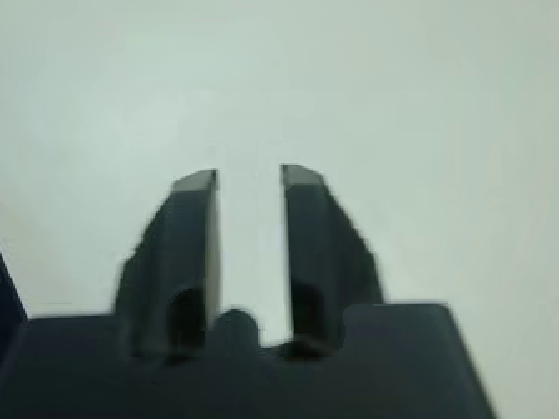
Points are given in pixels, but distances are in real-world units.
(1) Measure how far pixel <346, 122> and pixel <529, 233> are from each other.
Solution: approximately 112 millimetres
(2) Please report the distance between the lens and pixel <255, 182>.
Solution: approximately 234 millimetres
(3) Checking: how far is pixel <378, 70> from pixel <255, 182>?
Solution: approximately 119 millimetres
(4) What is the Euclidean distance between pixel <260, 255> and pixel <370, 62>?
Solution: approximately 151 millimetres
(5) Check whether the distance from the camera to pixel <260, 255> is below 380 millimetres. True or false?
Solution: true
